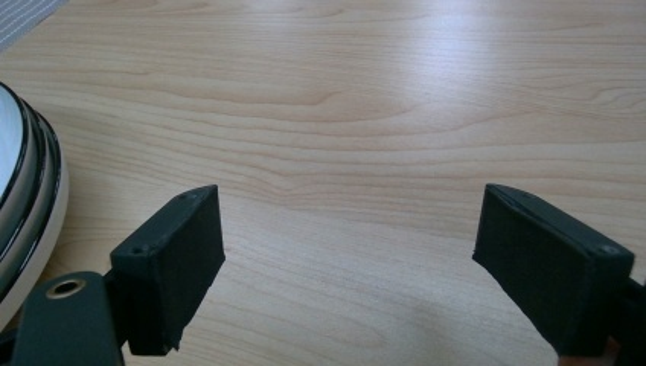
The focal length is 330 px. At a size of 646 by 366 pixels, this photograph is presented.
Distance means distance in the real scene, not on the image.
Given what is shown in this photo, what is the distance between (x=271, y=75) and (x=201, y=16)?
108 millimetres

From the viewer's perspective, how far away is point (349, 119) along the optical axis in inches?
7.49

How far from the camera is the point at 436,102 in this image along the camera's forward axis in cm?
19.2

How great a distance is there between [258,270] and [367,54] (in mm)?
160

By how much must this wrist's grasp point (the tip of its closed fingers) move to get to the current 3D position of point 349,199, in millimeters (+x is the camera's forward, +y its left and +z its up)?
(47, -4, -1)

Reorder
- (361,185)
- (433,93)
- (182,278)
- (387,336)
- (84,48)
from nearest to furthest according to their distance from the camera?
1. (182,278)
2. (387,336)
3. (361,185)
4. (433,93)
5. (84,48)

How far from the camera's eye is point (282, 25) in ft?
0.83

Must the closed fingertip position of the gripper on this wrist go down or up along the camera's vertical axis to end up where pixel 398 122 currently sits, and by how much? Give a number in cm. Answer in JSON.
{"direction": "up", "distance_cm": 4.0}

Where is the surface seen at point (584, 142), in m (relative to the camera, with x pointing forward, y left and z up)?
(0.168, -0.134, 0.020)

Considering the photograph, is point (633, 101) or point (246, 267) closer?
point (246, 267)

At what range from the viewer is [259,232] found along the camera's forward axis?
15.3cm

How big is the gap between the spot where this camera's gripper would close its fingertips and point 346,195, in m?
0.05

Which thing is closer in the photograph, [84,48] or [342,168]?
[342,168]

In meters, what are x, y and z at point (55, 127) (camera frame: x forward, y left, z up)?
(0.207, 0.168, 0.035)

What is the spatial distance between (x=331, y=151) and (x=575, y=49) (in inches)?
6.84

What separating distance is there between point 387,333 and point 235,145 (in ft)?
0.40

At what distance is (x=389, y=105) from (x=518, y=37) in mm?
111

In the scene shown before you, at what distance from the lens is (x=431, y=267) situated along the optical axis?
0.14 m

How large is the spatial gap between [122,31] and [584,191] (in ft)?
1.09

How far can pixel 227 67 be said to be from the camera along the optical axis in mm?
228

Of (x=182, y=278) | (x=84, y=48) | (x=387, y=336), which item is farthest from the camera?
(x=84, y=48)

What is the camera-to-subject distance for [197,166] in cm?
17.9

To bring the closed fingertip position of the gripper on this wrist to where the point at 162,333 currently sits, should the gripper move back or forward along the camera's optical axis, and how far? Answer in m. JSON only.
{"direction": "back", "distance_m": 0.046}

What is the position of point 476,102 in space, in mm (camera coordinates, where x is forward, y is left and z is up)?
(190, -89, 46)

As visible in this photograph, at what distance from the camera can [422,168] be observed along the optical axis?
16.7cm

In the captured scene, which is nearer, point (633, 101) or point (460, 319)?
point (460, 319)

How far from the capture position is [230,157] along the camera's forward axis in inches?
7.12
